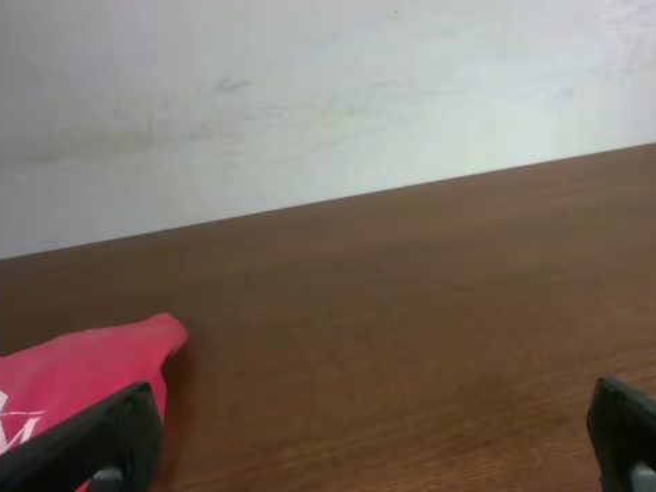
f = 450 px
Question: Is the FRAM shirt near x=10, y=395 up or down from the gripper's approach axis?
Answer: It's down in the gripper's frame.

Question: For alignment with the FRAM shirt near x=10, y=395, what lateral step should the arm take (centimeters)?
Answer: Something like 24.3 cm left.

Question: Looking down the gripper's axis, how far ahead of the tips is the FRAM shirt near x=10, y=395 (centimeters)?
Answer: 14.7 cm in the pointing direction.

